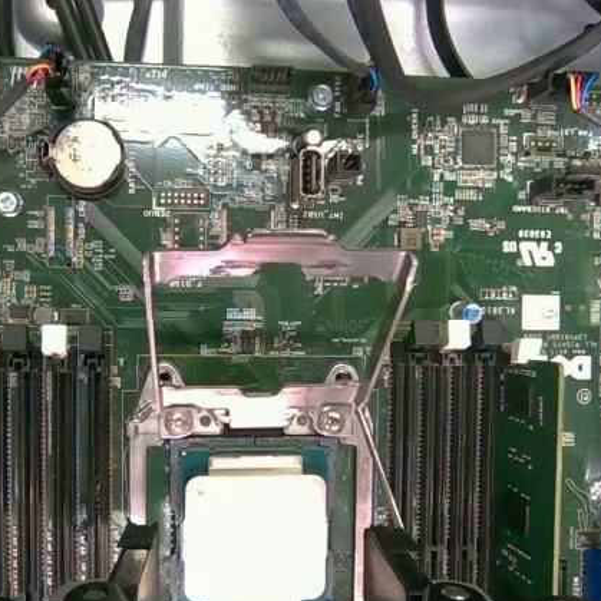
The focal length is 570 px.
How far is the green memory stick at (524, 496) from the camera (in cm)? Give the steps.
True size: about 6.8 cm
Edges: (522, 599), (528, 368)
Size in pixels = sqrt((528 - 522)^2 + (599 - 368)^2) = 231 px
Depth = focal length * true size / size in pixels = 570 * 6.8 / 231 = 16.8 cm
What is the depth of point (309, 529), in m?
0.172
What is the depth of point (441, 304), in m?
0.183
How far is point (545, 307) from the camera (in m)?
0.186
